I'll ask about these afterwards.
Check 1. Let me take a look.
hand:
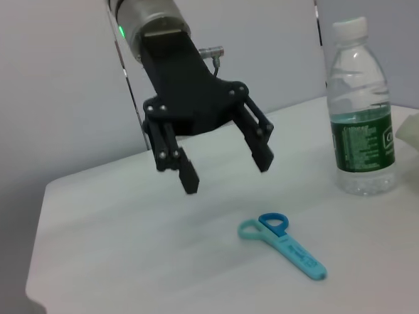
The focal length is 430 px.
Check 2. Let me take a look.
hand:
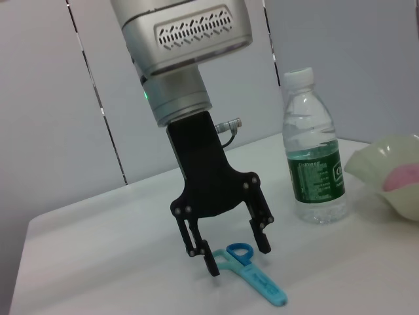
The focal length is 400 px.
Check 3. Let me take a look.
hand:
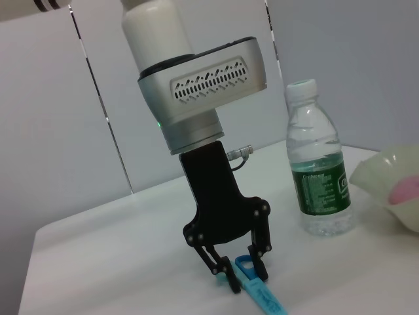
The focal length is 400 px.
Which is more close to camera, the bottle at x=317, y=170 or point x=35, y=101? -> the bottle at x=317, y=170
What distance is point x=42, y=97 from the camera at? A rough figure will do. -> about 767 mm
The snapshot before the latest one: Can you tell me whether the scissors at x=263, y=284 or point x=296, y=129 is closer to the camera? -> the scissors at x=263, y=284
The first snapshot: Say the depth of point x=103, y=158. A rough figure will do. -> about 839 mm
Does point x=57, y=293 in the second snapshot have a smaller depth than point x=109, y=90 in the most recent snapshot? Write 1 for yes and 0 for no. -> 1
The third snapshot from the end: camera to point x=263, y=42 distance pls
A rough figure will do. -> about 862 mm
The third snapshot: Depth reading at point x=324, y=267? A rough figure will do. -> about 404 mm
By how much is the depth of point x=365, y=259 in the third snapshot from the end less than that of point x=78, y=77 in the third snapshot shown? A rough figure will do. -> 432 mm
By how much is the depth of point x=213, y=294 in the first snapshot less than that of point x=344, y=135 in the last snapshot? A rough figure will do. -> 417 mm
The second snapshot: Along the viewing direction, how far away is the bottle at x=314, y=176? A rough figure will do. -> about 446 mm
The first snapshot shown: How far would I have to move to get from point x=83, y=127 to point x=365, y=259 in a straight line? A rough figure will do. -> about 606 mm
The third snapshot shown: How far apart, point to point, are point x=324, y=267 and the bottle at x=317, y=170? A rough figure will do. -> about 103 mm
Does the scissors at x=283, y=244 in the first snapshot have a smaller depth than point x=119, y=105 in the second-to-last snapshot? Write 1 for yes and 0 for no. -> 1
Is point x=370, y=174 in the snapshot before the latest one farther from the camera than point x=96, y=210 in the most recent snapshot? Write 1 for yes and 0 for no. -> 0
